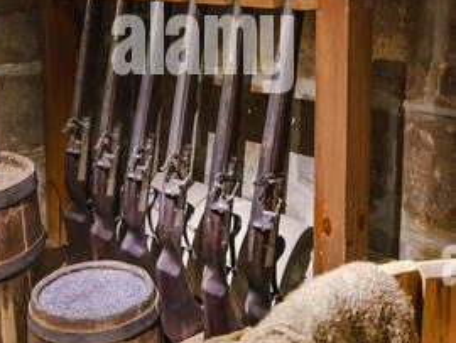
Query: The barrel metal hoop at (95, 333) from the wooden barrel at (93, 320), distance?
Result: 2.7 cm
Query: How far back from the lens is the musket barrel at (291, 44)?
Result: 235.9 cm
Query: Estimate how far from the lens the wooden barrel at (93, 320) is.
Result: 216.9 cm
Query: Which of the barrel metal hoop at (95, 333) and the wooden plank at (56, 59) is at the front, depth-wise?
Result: the barrel metal hoop
